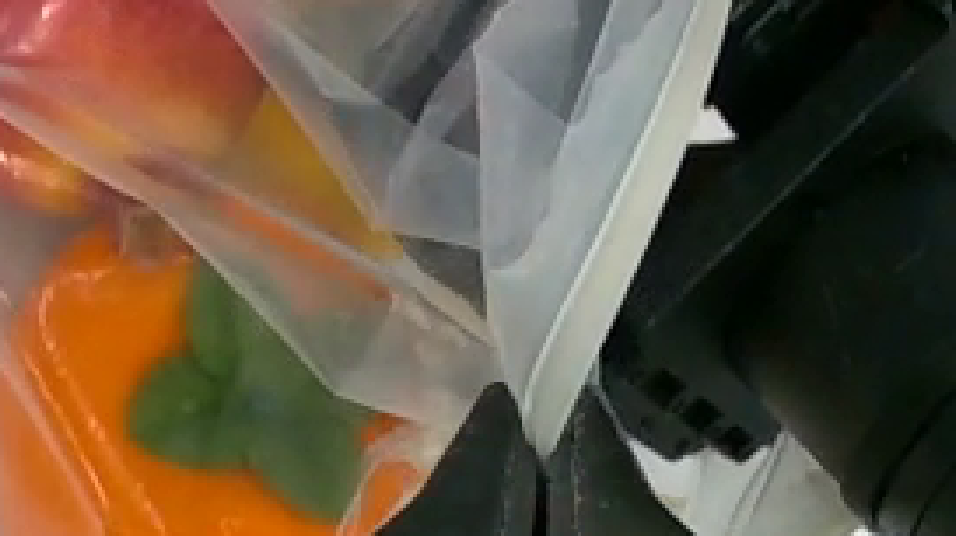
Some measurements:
Input: Does a rightward nudge carry the green leaf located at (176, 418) toward the centre or away from the centre of the image?
A: toward the centre
B: away from the centre
Output: A
Input: Pulling the green leaf toward the side edge of the photo it's farthest from: left or right?
A: right
B: left
Output: A
